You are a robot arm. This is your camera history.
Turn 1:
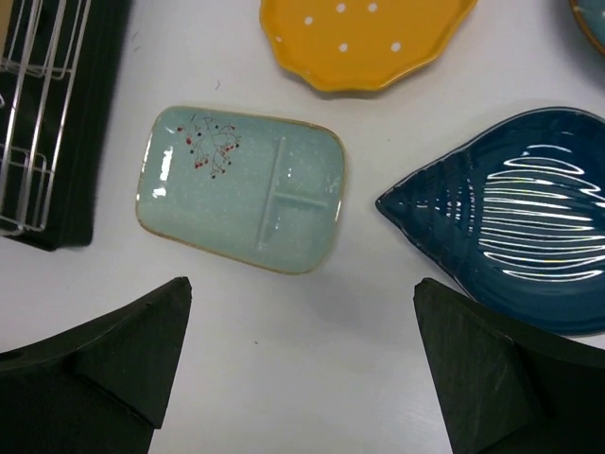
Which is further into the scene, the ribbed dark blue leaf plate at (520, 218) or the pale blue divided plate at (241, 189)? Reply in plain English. I'd go with the pale blue divided plate.
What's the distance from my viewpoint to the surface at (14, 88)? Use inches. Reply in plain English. Somewhere near 15.2 inches.
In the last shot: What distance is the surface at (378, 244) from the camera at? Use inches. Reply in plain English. That's 12.9 inches.
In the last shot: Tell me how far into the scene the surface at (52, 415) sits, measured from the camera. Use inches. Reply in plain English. The depth is 2.6 inches.
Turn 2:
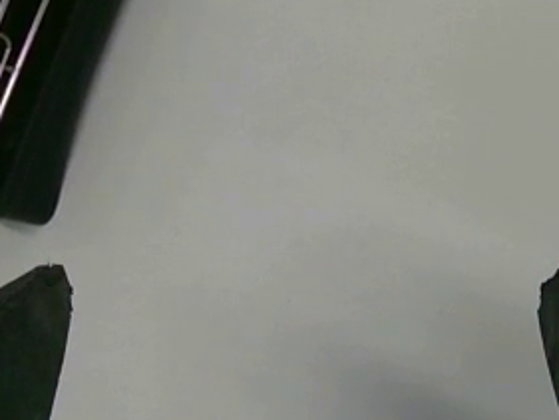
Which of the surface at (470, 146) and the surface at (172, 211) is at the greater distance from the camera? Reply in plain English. The surface at (172, 211) is deeper.
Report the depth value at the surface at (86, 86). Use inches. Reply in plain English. Depth: 19.3 inches.
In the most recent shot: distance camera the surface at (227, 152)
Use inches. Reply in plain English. It's roughly 16.7 inches from the lens.
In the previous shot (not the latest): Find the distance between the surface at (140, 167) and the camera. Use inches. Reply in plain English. The depth is 16.5 inches.
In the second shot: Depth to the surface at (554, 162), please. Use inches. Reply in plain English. Depth: 13.0 inches.
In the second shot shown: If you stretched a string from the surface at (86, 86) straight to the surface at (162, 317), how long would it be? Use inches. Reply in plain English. Estimated: 6.3 inches.
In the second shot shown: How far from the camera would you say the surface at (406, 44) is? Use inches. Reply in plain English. The camera is 14.9 inches from the surface at (406, 44).
